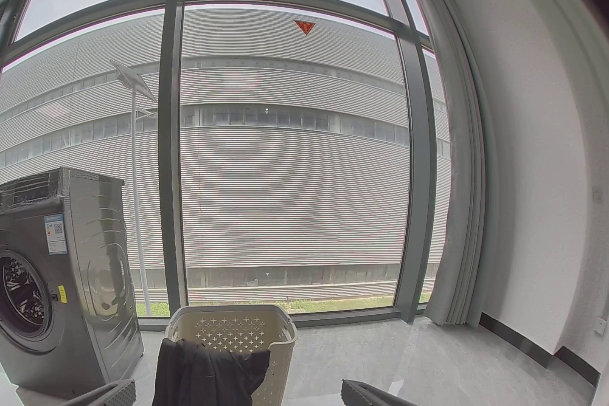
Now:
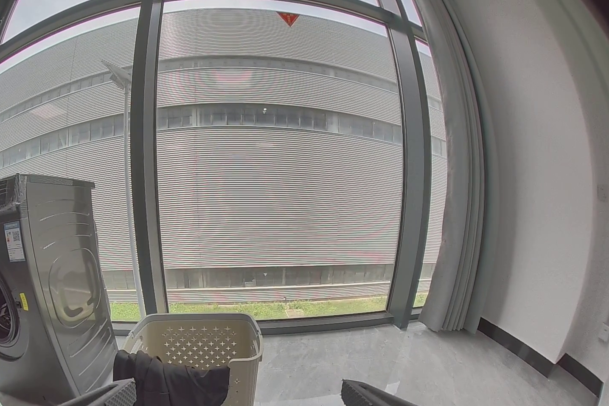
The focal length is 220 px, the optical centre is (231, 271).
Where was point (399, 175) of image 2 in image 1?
[406, 177]
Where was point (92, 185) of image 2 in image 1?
[122, 182]
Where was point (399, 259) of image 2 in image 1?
[406, 257]
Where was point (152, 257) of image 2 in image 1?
[177, 255]
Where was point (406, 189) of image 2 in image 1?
[412, 191]
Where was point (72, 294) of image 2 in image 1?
[106, 287]
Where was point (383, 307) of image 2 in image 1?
[389, 303]
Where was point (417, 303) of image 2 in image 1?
[422, 299]
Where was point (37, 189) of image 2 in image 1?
[77, 183]
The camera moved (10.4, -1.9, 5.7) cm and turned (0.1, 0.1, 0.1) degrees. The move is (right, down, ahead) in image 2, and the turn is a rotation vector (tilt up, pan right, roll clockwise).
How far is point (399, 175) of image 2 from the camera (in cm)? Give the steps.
Match in image 1: (406, 177)
Lens distortion: too large to triangulate
Depth: about 105.3 cm
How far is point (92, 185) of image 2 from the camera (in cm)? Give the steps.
Match in image 1: (122, 182)
Lens distortion: too large to triangulate
Depth: about 77.6 cm
